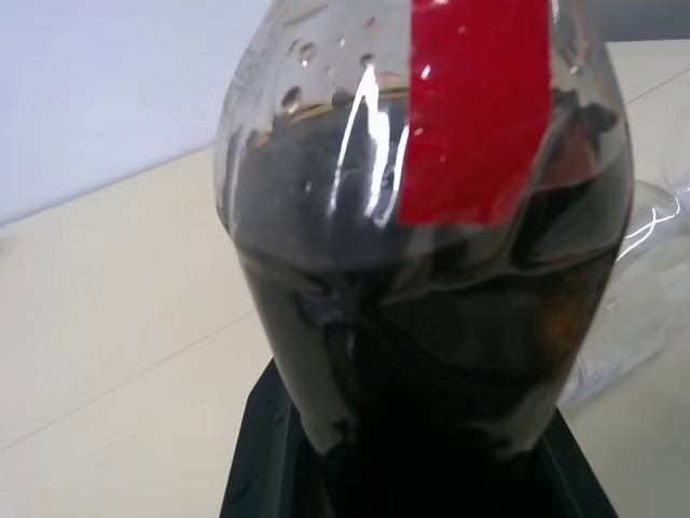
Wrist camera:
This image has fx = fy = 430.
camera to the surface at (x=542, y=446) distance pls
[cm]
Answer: 6.6
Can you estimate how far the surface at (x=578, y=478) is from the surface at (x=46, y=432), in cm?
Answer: 24.1
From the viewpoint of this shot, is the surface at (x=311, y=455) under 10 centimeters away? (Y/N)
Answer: Y
